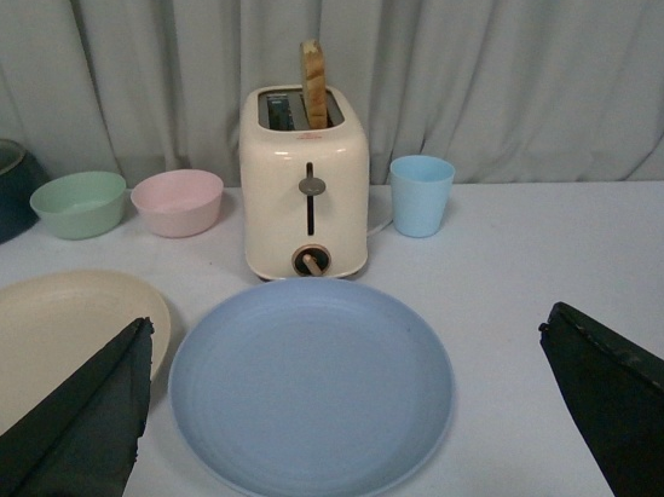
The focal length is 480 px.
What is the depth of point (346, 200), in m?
0.468
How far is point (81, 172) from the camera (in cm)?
68.8
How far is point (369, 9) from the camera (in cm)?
54.8
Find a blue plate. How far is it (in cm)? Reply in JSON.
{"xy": [310, 386], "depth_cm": 39.7}
